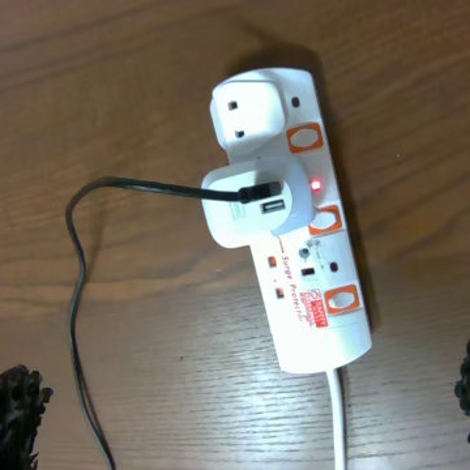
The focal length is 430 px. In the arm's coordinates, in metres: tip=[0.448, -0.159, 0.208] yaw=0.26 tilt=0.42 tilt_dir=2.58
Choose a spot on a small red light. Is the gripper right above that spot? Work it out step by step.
Small red light: pixel (316, 184)
Spot straight below the gripper: (320, 251)
Gap right in the image ≈ -0.004 m
Gap up in the image ≈ 0.043 m
Image right, in the arm's axes = (cos(yaw), sin(yaw)) = (cos(0.26), sin(0.26)) = (0.966, 0.257)
Image up, in the arm's axes = (-sin(yaw), cos(yaw)) = (-0.257, 0.966)
Move = gap right * image right + gap up * image up = -0.004 * (0.966, 0.257) + 0.043 * (-0.257, 0.966) = (-0.015, 0.041) m
New position = tip + move = (0.448, -0.159) + (-0.015, 0.041) = (0.433, -0.118) m
Distance to move = sqrt((-0.015)^2 + 0.041^2) = 0.044 m
Lined up (within 0.02 m)? 0.044 >= 0.02, so no
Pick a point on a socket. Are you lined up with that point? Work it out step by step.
Socket: pixel (303, 263)
Spot straight below the gripper: (320, 251)
Gap right in the image ≈ -0.011 m
Gap up in the image ≈ -0.009 m
Image right, in the arm's axes = (cos(yaw), sin(yaw)) = (cos(0.26), sin(0.26)) = (0.966, 0.257)
Image up, in the arm's axes = (-sin(yaw), cos(yaw)) = (-0.257, 0.966)
Move = gap right * image right + gap up * image up = -0.011 * (0.966, 0.257) + (-0.009) * (-0.257, 0.966) = (-0.008, -0.012) m
New position = tip + move = (0.448, -0.159) + (-0.008, -0.012) = (0.440, -0.171) m
Distance to move = sqrt((-0.008)^2 + (-0.012)^2) = 0.014 m
Lined up (within 0.02 m)? 0.014 < 0.02, so yes
